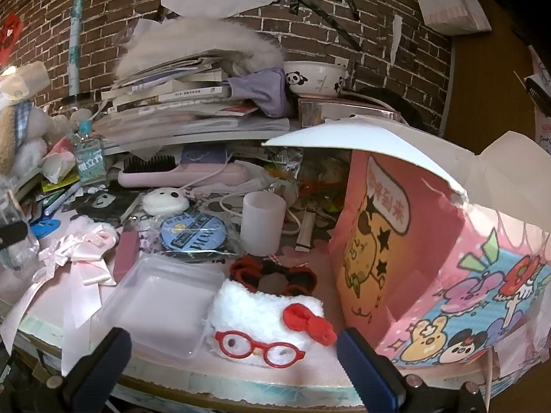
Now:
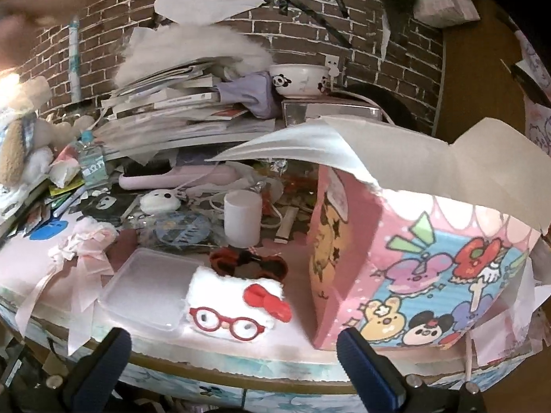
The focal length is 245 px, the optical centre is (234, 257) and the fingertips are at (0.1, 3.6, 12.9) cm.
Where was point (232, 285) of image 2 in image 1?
[268, 304]
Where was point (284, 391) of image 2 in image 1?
out of view
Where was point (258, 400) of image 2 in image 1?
out of view
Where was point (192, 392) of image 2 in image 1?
out of view
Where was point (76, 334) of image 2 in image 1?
[70, 354]
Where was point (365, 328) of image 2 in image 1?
[408, 349]
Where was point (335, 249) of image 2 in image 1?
[381, 262]
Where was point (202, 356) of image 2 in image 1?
[226, 385]
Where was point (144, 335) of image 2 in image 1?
[157, 361]
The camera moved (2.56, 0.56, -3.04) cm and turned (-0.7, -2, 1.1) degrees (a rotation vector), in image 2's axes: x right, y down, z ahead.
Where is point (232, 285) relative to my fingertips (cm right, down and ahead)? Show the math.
Match in image 1: (268, 304)
Lens distortion: small
Without the rotation = (268, 304) rotated by (0.7, 2, -1.1) degrees = (278, 300)
Disparity in x = 278 - 232 = 46 px
Pixels from centre = 278 - 234 = 44 px
Depth = (focal length * move right - pixels from centre * move ahead) / disparity = (245 * 2.56 - 44 * (-3.04)) / 46 = (627.2 - (-133.76)) / 46 = 760.96 / 46 = 16.5 cm
Right of the camera = (x - centre x) * depth / focal length = (232 - 234) * 16.5 / 245 = -0.1 cm
Down from the camera = (y - centre y) * depth / focal length = (285 - 257) * 16.5 / 245 = 1.9 cm
Offset = (right, down, depth) - fingertips = (-0.1, 1.9, 16.5) - (0.1, 3.6, 12.9) = (-0.2, -1.7, 3.6) cm
Is that point where the fingertips would close? no
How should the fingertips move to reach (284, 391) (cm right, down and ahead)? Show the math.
Match in image 1: out of view, so can't triangulate
Depth by eye ≈ 16.4 cm
Right of the camera ≈ 3.8 cm
Down from the camera ≈ 10.2 cm
Offset = (right, down, depth) - fingertips = (3.8, 10.2, 16.4) - (0.1, 3.6, 12.9) = (3.7, 6.6, 3.5) cm
Is that point where the fingertips would close? no
